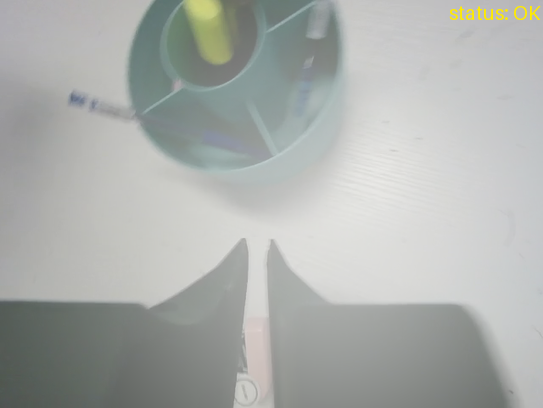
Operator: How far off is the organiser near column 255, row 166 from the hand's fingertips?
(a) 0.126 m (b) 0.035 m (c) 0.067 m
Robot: c
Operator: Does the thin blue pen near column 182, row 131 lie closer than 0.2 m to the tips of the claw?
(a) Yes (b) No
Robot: a
